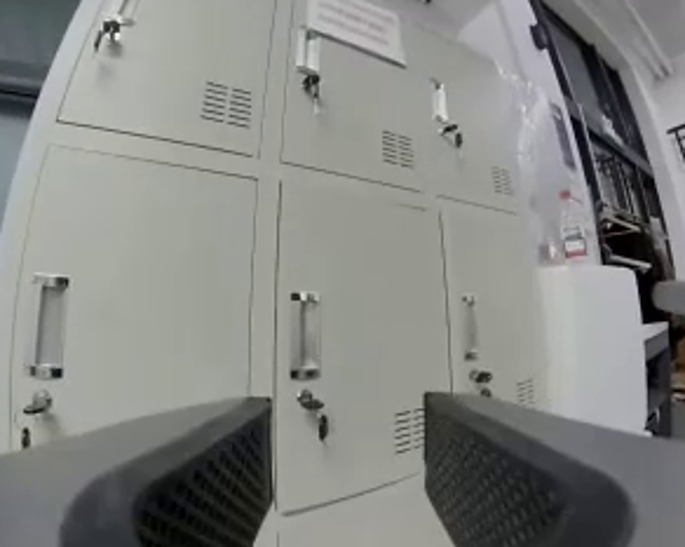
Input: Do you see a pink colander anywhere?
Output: No.
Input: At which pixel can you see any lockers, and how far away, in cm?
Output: x=299, y=296, 45 centimeters
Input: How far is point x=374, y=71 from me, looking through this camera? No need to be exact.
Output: Approximately 57 centimeters.
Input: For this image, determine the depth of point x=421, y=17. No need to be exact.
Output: 139 centimeters, roughly.
